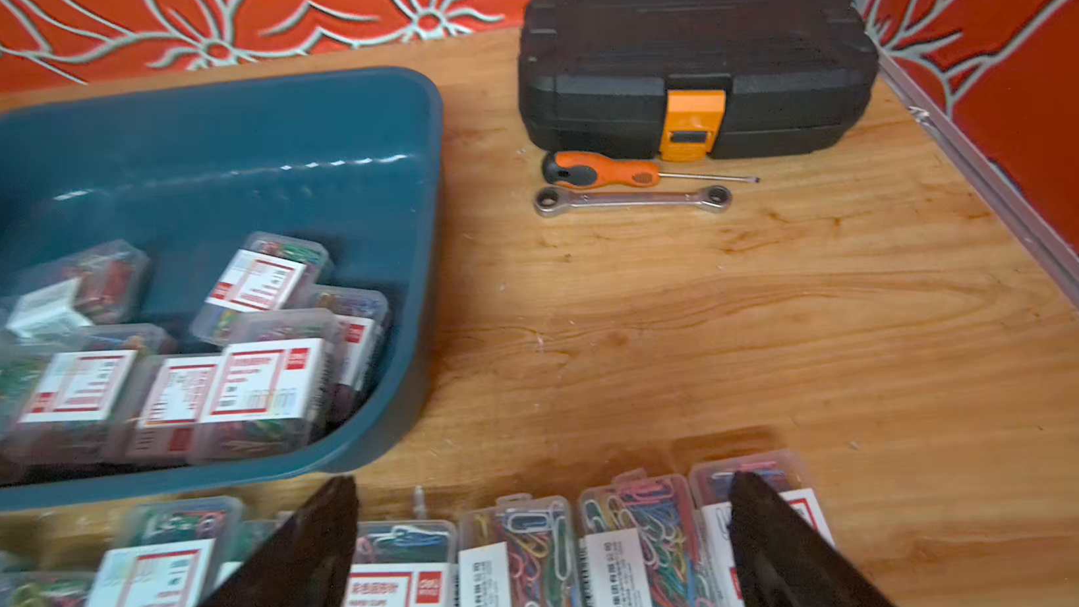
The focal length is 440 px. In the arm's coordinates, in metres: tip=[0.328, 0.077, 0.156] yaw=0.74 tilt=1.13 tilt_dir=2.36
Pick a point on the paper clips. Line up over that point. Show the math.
Paper clips: at (254, 389)
Spot straight below the gripper: (576, 559)
Error right in the image ≈ -0.146 m
Error up in the image ≈ 0.060 m
Image right, in the arm's axes = (cos(yaw), sin(yaw)) = (cos(0.74), sin(0.74)) = (0.738, 0.674)
Image up, in the arm's axes = (-sin(yaw), cos(yaw)) = (-0.674, 0.738)
Move = error right × image right + error up × image up = -0.146 × (0.738, 0.674) + 0.060 × (-0.674, 0.738) = (-0.148, -0.054) m
New position = tip + move = (0.328, 0.077) + (-0.148, -0.054) = (0.180, 0.023) m
Length of the move = √((-0.148)² + (-0.054)²) = 0.158 m
Lined up already (within 0.02 m)? 0.158 ≥ 0.02, so no
